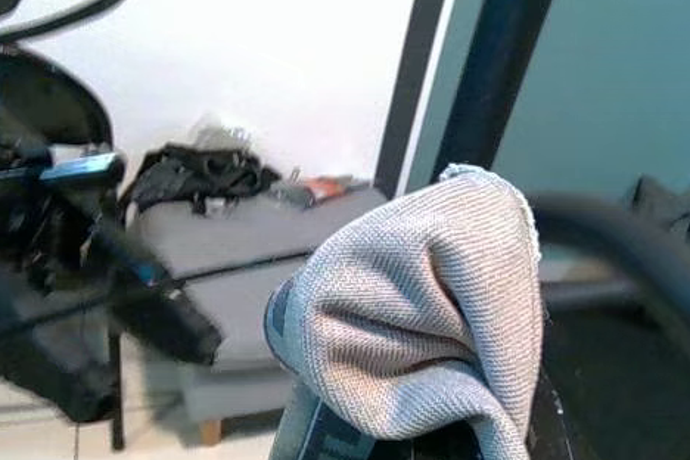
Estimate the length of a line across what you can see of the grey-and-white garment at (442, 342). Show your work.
True size: about 3.4 cm
Edge pixels: (381, 438), (529, 209)
Size in pixels = sqrt((529 - 381)^2 + (438 - 209)^2) = 273 px
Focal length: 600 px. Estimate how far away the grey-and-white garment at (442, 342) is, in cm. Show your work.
Depth = focal length * true size / size in pixels = 600 * 3.4 / 273 = 7.5 cm
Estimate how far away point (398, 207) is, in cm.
7.6
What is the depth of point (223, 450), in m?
1.081
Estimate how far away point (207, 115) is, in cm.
114.9
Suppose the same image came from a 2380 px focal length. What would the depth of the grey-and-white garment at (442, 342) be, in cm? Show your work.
Depth = focal length * true size / size in pixels = 2380 * 3.4 / 273 = 29.6 cm
